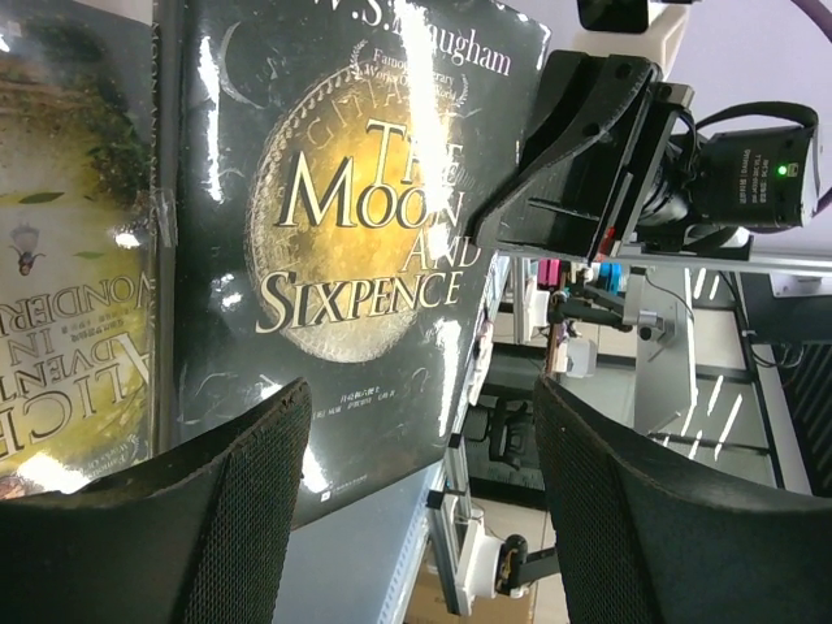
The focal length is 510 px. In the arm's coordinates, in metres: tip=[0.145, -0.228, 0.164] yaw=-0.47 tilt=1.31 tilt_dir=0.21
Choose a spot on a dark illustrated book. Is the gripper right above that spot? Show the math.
Dark illustrated book: at (339, 146)
Where the gripper would land: (248, 357)
Offset right in the image: about 0.021 m
Offset up in the image: about 0.068 m
Image right, in the arm's axes = (cos(yaw), sin(yaw)) = (cos(-0.47), sin(-0.47)) = (0.892, -0.453)
Image up, in the arm's axes = (-sin(yaw), cos(yaw)) = (0.453, 0.892)
Move = offset right * image right + offset up * image up = 0.021 * (0.892, -0.453) + 0.068 * (0.453, 0.892) = (0.050, 0.051) m
Target = tip + move = (0.145, -0.228) + (0.050, 0.051) = (0.195, -0.177) m
Distance to move = sqrt(0.050^2 + 0.051^2) = 0.071 m
Lined up (within 0.02 m)? 0.071 >= 0.02, so no
